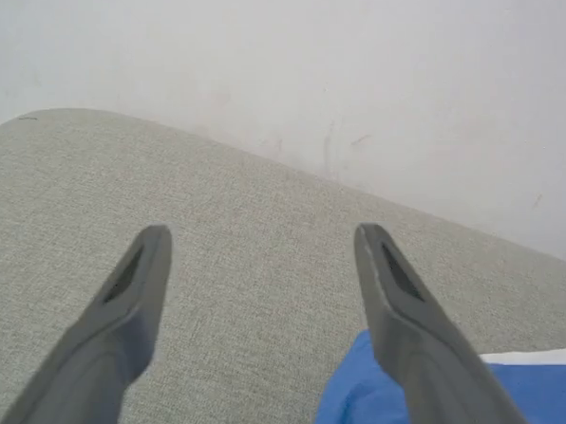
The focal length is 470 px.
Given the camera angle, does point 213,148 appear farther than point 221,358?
Yes

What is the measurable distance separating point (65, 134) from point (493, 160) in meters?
0.46

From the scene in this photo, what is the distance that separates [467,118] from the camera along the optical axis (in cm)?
52.6

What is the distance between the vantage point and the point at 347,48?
0.51 metres

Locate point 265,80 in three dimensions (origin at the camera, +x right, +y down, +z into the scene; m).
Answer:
(-0.022, -0.155, 0.546)

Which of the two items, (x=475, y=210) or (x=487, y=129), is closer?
(x=487, y=129)

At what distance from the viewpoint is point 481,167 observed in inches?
21.89

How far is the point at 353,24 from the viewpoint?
493 mm

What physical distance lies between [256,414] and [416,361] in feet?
0.52

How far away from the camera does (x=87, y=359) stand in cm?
7.2

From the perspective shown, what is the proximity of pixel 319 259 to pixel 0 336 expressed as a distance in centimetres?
18.5

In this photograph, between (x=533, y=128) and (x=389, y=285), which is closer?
(x=389, y=285)

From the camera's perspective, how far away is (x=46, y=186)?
32.4 cm

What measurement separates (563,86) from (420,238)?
261 millimetres

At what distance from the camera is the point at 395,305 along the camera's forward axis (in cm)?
8.2

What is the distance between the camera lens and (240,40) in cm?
52.6

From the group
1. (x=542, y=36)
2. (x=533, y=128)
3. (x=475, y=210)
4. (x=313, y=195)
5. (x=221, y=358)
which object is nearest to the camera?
(x=221, y=358)

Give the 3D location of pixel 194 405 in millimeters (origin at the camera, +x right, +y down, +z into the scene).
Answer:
(-39, 85, 214)

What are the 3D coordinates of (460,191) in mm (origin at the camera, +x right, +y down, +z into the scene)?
(215, -25, 578)

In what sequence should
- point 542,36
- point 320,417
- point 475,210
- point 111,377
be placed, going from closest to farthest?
point 111,377, point 320,417, point 542,36, point 475,210

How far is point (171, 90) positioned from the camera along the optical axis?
1.895 feet

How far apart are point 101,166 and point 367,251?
1.014 ft

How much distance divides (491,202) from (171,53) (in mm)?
428
